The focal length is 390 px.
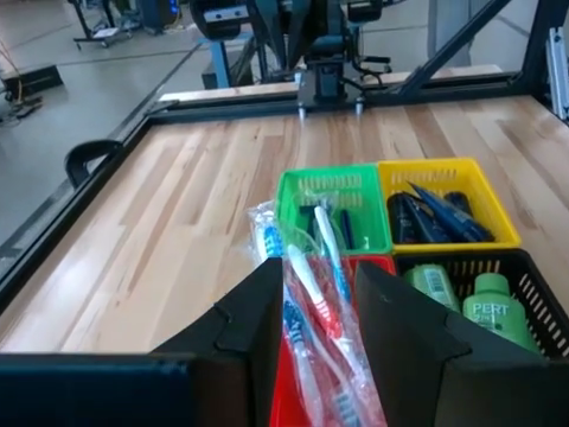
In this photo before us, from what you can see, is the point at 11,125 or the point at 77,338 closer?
the point at 77,338

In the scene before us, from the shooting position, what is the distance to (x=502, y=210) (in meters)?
0.369

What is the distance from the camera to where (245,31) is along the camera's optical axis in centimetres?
40.6

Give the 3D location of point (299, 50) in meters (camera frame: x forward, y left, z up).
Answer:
(0.360, -0.014, 0.153)

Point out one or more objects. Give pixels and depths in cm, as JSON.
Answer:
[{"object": "packets", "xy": [312, 295], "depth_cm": 31.7}]

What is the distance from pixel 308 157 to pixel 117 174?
326 mm

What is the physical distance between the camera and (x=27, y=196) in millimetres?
2640

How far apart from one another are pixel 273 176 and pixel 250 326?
52.5 centimetres

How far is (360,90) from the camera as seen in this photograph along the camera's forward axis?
748 millimetres

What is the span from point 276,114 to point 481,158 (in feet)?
1.286

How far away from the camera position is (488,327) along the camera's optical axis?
255 millimetres

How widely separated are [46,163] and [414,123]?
3.185 meters

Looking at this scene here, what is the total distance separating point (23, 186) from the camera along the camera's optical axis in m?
2.769

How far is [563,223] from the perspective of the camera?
424 millimetres

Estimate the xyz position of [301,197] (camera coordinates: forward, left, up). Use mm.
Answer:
(490, -22, 20)

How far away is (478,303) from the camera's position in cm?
26.9

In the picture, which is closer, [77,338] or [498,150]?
[77,338]

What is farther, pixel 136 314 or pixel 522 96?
pixel 522 96
